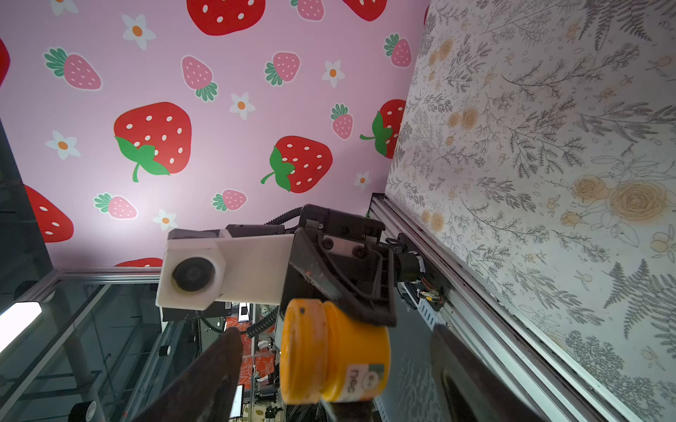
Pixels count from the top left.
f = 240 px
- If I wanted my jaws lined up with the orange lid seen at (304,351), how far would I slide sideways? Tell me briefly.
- Maybe 1.1 cm to the left.
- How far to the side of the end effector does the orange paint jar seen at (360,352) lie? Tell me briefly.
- Something like 0.9 cm to the right.
